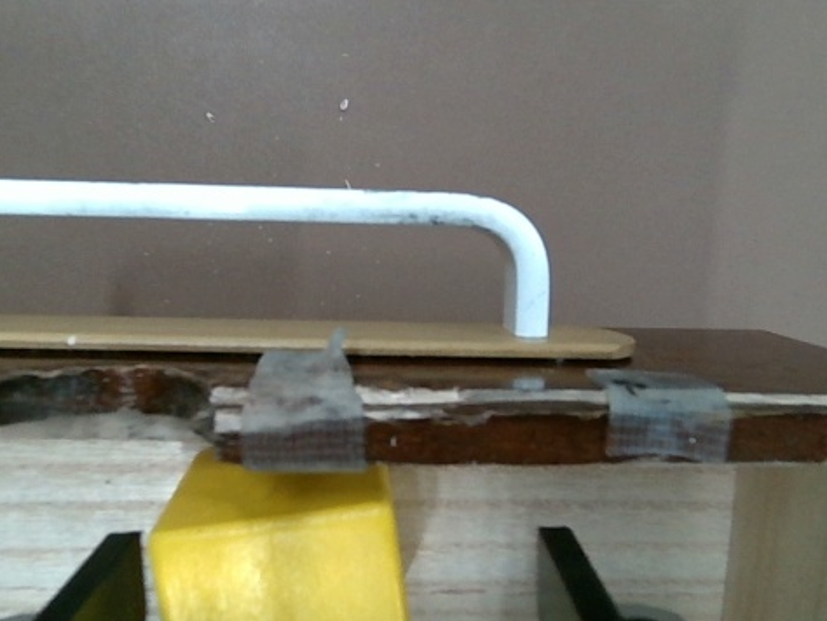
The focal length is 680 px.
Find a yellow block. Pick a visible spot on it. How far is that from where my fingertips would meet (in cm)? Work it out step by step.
Where the fingertips would meet: pixel (342, 541), depth ≈ 16.4 cm
Yellow block: pixel (274, 564), depth ≈ 13.0 cm
Ahead = object depth - fingertip depth = 13.0 - 16.4 = -3.4 cm
Right of the fingertips ≈ -1.1 cm
Down from the fingertips ≈ -0.8 cm
Total distance = √(ahead² + right² + down²) = √((-3.4)² + (-1.1)² + (-0.8)²) = 3.7 cm
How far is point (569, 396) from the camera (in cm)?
11.6
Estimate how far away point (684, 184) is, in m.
0.290
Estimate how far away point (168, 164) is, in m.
0.278
